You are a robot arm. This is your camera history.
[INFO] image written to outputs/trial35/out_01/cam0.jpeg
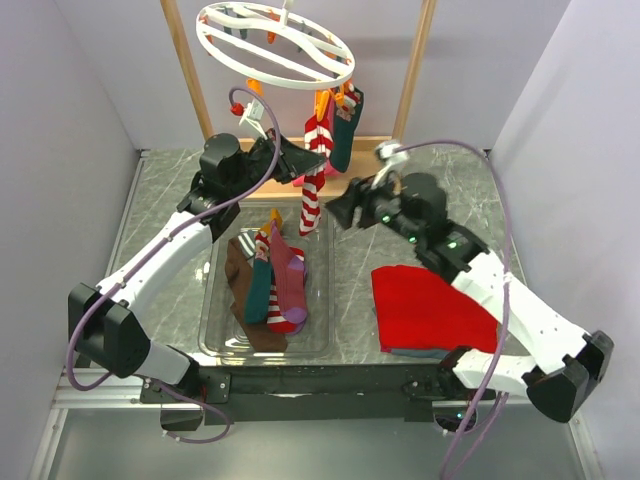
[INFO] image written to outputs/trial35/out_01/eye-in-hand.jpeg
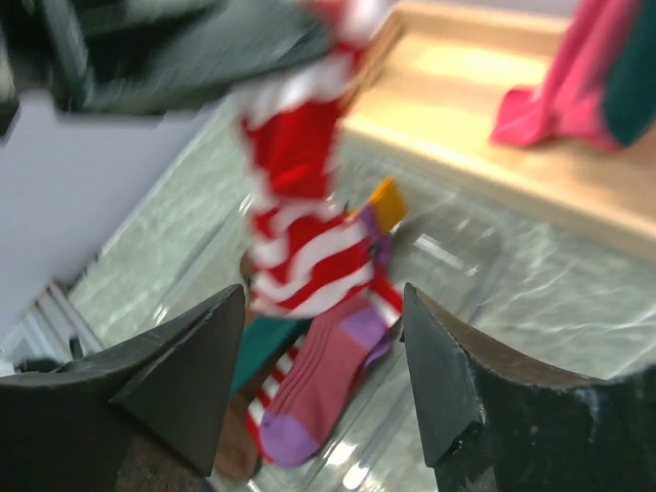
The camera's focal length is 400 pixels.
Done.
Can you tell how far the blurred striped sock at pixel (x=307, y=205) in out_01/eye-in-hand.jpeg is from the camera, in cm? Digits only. 17.4
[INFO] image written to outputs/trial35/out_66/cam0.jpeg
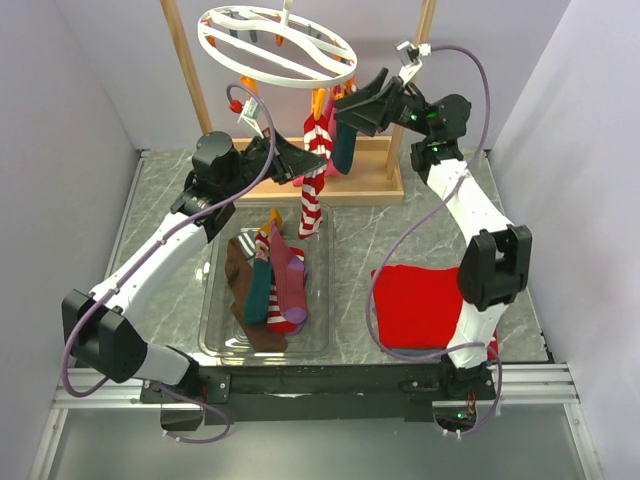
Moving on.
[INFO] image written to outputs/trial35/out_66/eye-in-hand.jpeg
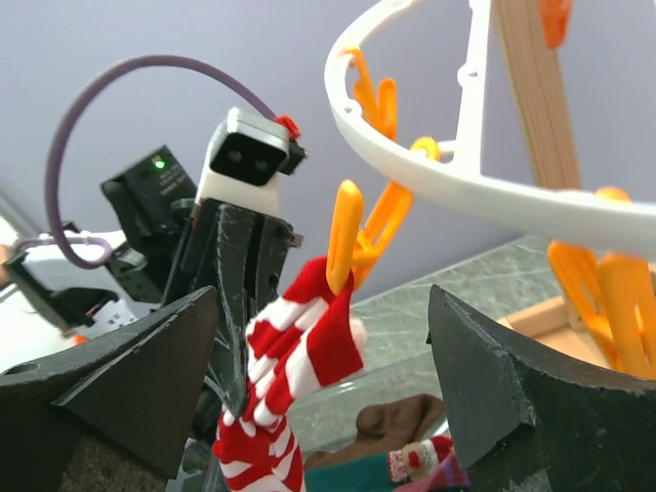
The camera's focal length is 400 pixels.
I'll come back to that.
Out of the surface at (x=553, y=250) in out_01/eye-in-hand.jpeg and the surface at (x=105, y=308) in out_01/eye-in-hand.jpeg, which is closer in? surface at (x=553, y=250) in out_01/eye-in-hand.jpeg
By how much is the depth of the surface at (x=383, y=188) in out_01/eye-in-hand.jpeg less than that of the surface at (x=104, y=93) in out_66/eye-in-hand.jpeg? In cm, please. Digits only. 25.6
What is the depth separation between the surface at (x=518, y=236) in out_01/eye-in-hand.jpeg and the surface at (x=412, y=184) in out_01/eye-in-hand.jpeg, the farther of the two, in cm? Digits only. 7.8
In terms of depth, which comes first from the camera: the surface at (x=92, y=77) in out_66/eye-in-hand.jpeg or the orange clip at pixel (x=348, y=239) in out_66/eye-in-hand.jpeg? orange clip at pixel (x=348, y=239) in out_66/eye-in-hand.jpeg
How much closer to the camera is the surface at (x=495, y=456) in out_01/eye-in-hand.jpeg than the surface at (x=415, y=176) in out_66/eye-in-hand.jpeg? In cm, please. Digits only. 9.1
